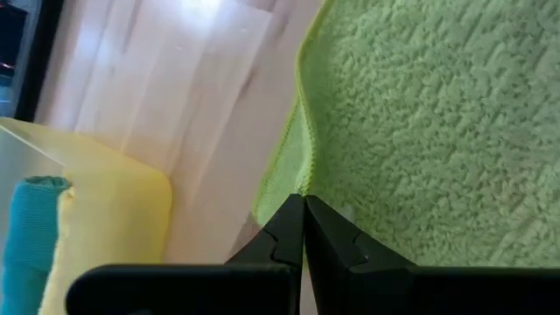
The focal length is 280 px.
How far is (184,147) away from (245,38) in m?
0.080

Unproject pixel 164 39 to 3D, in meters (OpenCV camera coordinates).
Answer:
(-0.086, -0.088, 0.205)

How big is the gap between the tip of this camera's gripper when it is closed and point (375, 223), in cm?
3.1

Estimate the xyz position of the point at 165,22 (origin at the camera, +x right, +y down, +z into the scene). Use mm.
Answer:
(-85, -101, 204)

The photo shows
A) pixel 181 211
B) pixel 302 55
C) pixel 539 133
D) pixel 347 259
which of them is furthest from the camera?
pixel 181 211

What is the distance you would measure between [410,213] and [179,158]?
14.4 centimetres

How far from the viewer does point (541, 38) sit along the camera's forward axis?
93 millimetres

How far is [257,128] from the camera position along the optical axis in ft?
0.510

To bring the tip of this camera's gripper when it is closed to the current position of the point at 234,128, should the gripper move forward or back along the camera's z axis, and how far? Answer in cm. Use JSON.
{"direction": "forward", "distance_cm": 5.4}

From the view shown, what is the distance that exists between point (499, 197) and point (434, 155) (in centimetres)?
2.5

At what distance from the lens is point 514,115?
96 mm

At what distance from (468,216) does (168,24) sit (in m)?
0.216

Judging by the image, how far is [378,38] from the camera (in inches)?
4.72

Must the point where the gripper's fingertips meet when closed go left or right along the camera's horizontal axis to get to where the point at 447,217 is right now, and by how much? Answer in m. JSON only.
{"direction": "right", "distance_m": 0.051}

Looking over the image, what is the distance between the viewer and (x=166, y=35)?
20.3 centimetres

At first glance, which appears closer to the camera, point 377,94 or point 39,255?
point 377,94

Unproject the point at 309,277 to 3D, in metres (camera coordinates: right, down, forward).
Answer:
(0.013, 0.056, 0.135)

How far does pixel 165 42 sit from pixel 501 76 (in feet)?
0.657

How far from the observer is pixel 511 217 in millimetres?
95

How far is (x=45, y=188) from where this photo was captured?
23.3cm

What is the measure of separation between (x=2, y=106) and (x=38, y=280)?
0.226 metres

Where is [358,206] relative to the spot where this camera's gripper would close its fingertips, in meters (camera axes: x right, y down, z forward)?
(0.023, 0.001, 0.013)

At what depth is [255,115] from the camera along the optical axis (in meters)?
0.156

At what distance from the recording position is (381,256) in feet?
0.204

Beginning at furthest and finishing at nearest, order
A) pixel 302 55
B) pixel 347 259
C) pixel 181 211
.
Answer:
pixel 181 211
pixel 302 55
pixel 347 259

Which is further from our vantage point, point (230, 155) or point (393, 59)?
point (230, 155)

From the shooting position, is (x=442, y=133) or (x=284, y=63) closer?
(x=442, y=133)
